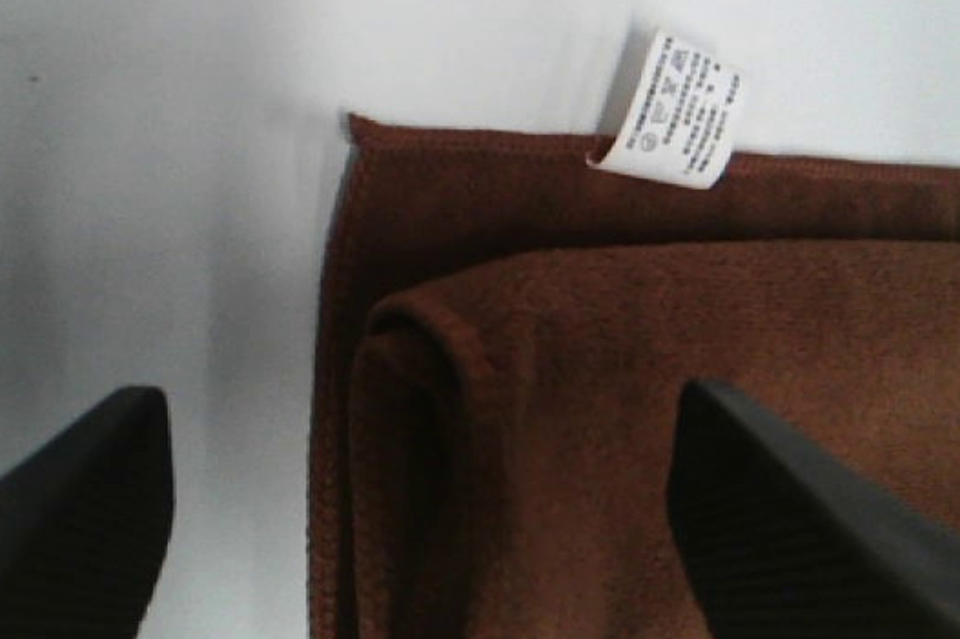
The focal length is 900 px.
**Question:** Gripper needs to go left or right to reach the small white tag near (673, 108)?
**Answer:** Right

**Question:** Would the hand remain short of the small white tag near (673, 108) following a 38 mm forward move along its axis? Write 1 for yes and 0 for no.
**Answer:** 1

